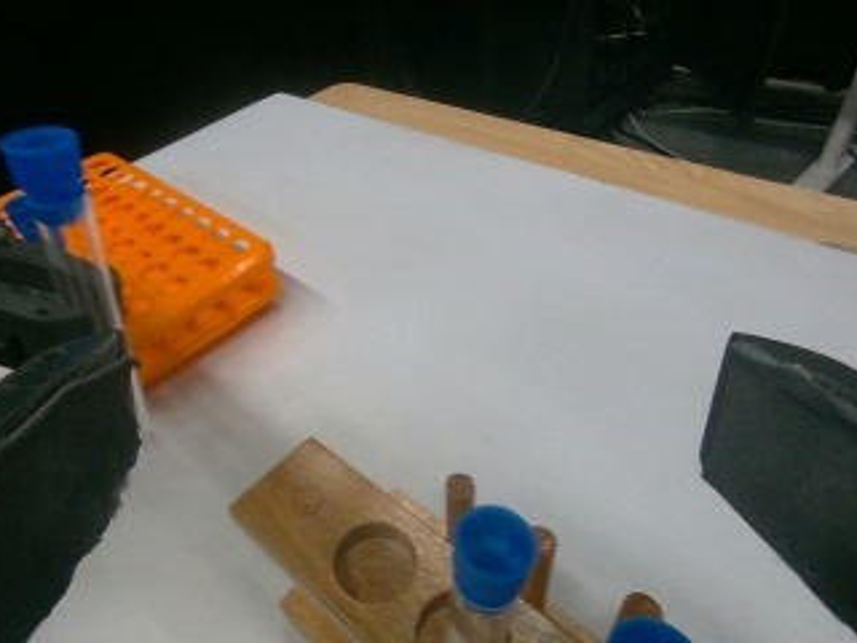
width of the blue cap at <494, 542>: 1.5 cm
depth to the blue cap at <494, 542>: 11.6 cm
